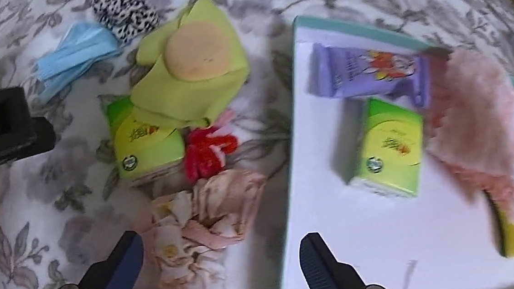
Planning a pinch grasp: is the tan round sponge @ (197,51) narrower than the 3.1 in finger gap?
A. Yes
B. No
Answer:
A.
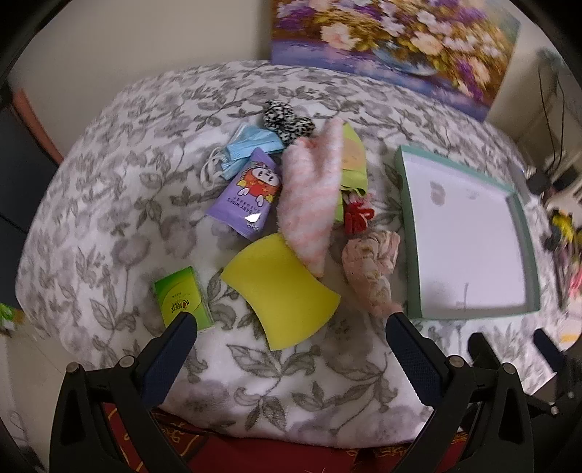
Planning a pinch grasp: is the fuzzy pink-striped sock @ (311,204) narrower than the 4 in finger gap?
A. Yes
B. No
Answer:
A.
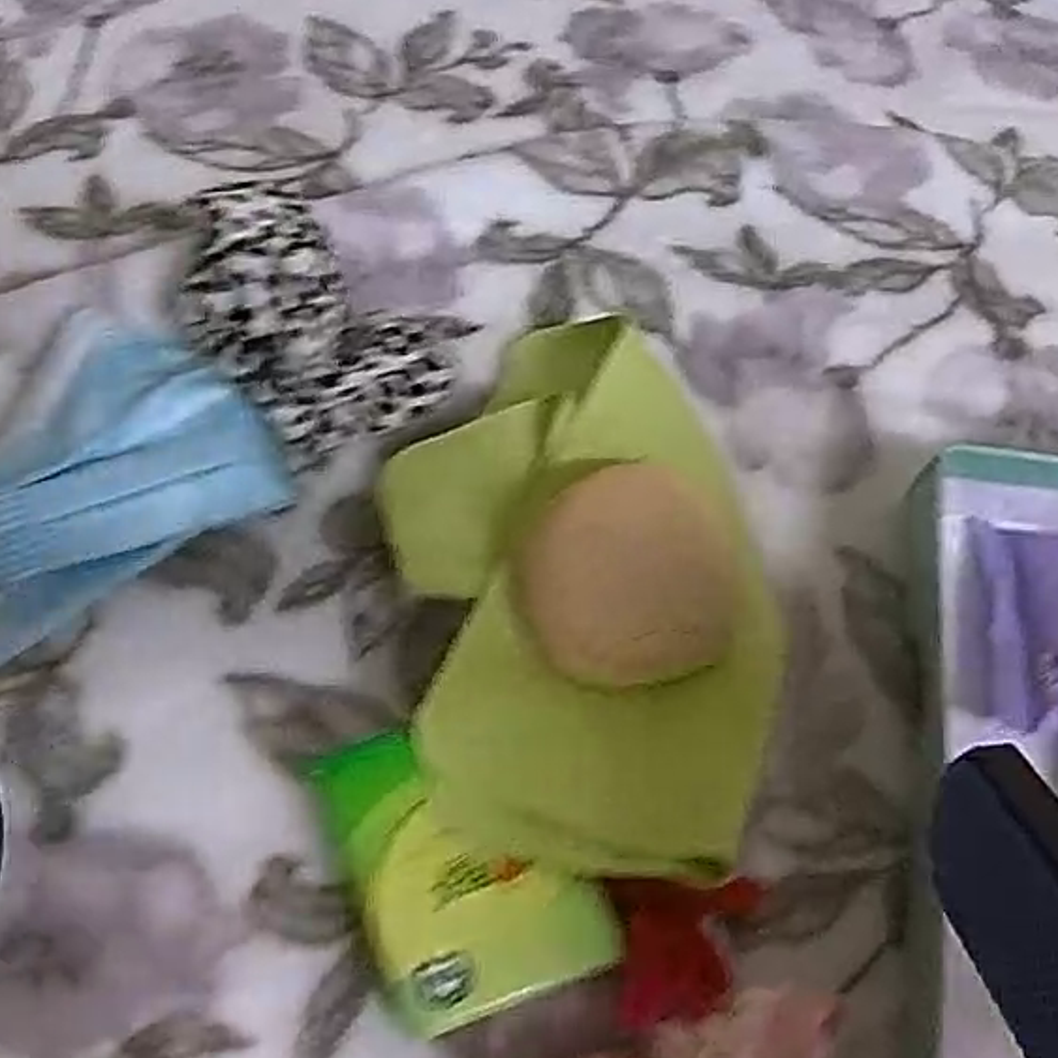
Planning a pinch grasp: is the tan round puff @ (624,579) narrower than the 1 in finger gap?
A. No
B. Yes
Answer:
A.
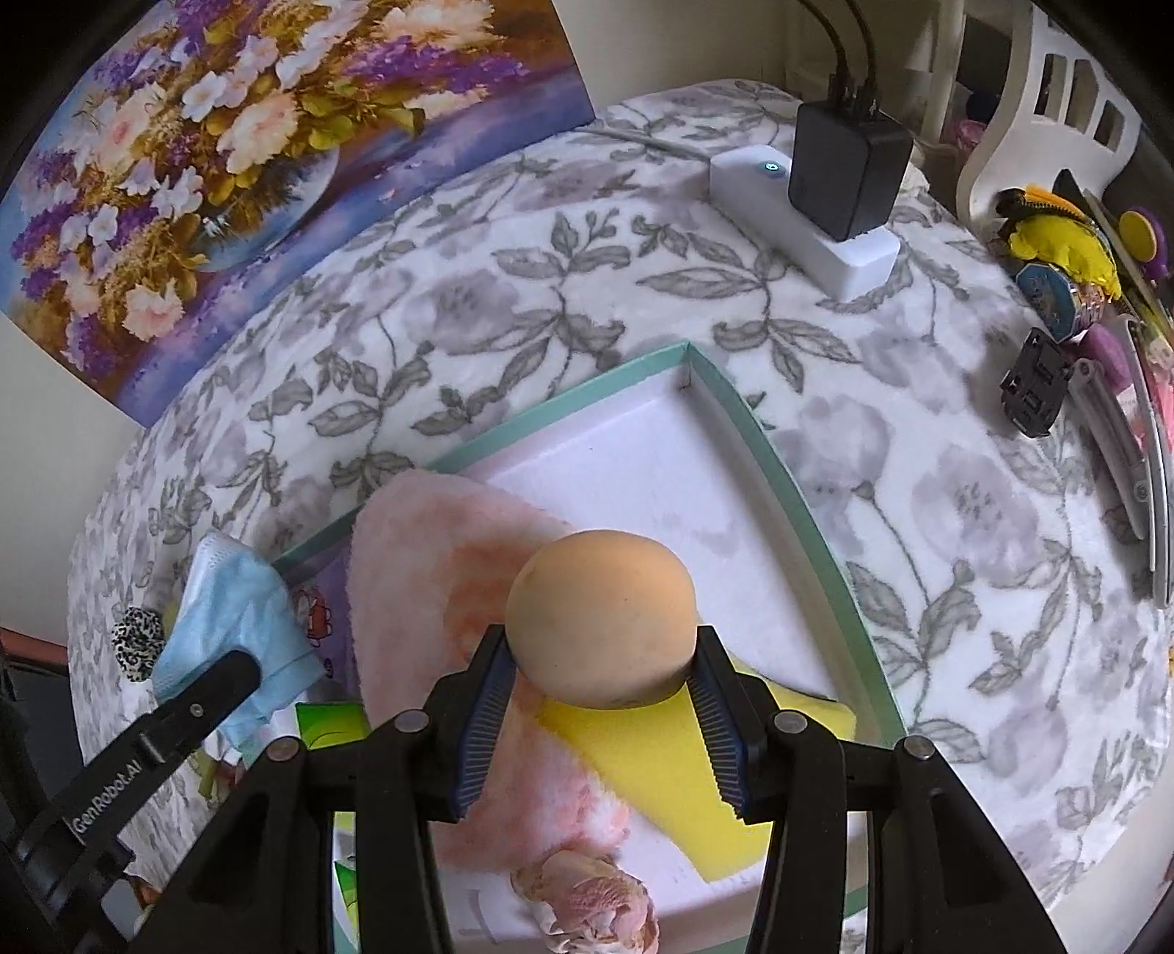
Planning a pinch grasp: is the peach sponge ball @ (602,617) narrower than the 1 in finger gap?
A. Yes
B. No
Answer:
B.
